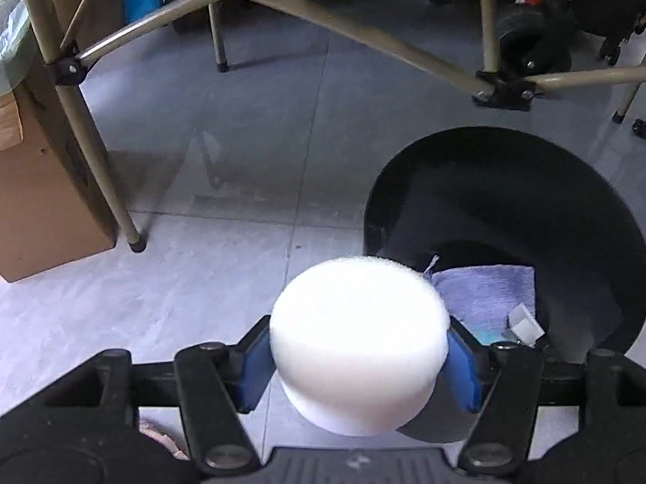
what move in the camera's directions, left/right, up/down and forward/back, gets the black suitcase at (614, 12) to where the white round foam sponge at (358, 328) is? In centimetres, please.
57.1 to the left; 49.0 down; 69.3 back
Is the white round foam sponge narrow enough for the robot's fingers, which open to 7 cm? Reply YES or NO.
YES
